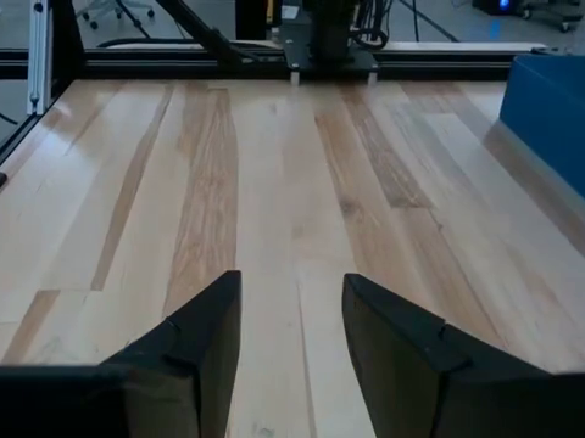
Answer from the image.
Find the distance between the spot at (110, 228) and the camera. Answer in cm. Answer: About 30.4 cm from the camera.
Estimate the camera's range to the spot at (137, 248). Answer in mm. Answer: Maybe 289 mm.
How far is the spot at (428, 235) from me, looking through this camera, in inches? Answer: Somewhere near 12.9 in.
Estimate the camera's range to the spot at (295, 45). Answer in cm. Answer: Approximately 59.3 cm.
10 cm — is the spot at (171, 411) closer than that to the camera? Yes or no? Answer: yes
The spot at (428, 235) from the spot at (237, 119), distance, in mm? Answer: Somewhere around 253 mm.
